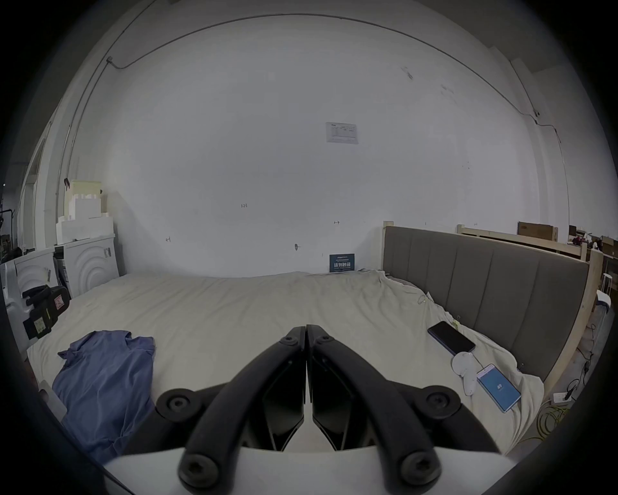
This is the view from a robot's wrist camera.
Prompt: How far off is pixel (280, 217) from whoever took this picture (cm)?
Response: 116.8

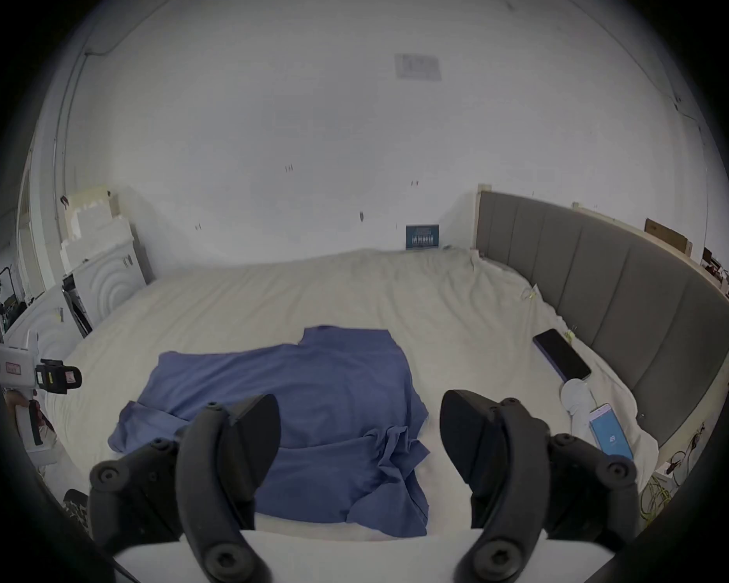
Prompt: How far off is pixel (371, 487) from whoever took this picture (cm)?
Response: 22.0

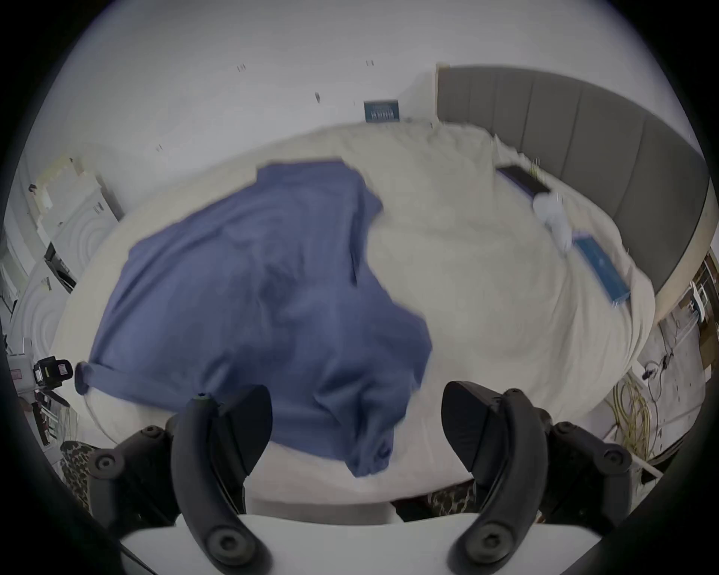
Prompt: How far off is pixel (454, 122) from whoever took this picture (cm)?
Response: 65.8

